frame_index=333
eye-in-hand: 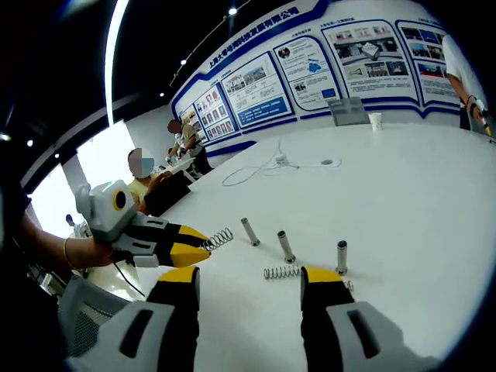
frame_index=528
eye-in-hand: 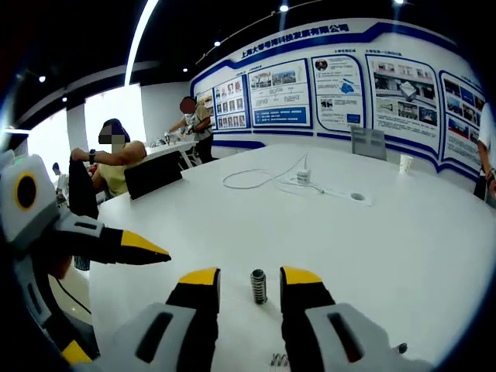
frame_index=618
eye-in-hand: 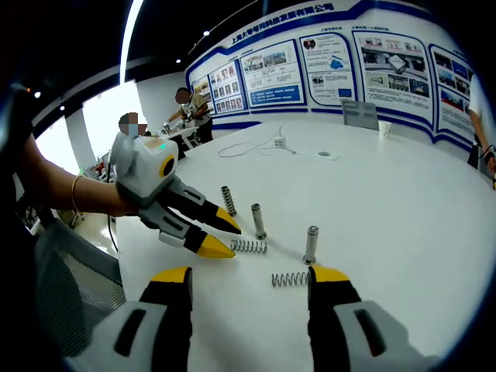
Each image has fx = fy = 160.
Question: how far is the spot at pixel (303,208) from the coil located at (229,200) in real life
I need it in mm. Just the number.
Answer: 131

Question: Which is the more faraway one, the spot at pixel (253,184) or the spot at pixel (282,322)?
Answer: spot at pixel (253,184)

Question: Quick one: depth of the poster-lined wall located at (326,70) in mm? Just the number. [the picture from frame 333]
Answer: 1447

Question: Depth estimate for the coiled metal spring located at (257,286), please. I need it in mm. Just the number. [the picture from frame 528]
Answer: 145

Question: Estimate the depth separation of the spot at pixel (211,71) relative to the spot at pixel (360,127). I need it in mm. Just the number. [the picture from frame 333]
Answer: 1790

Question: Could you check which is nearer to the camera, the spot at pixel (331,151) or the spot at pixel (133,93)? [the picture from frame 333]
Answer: spot at pixel (331,151)

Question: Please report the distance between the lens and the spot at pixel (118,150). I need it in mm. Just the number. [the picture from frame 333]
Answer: 3201

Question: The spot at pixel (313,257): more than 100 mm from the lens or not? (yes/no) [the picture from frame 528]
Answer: yes

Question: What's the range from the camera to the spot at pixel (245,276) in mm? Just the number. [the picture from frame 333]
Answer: 231

